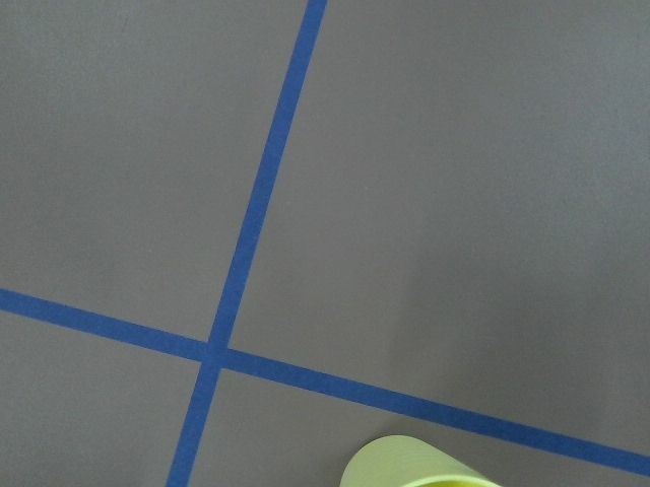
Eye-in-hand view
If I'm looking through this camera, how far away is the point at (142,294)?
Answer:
9.2 in
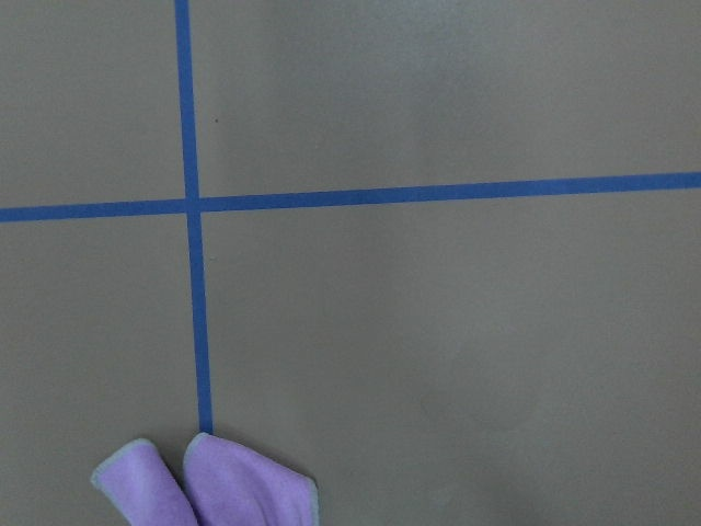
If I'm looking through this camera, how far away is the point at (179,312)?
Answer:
14.3 in
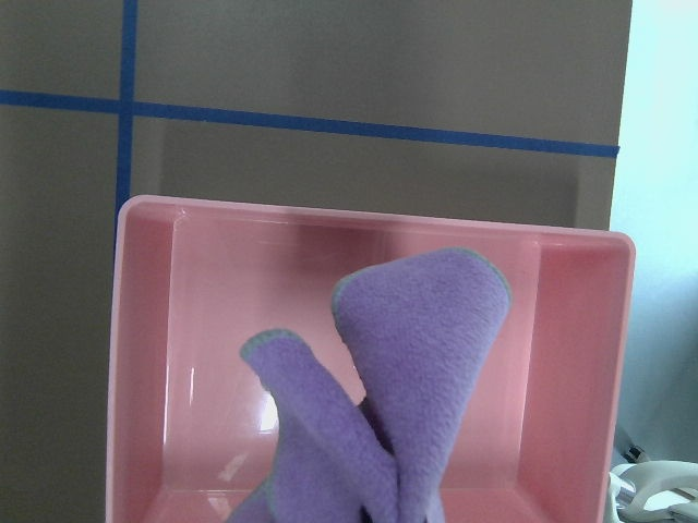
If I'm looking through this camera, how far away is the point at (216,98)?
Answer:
15.2 in
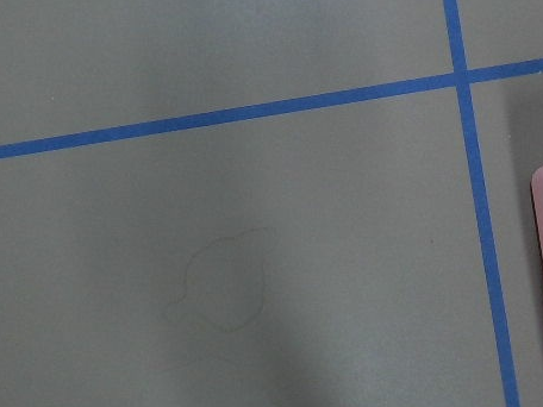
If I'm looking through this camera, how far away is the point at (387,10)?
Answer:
16.2 in
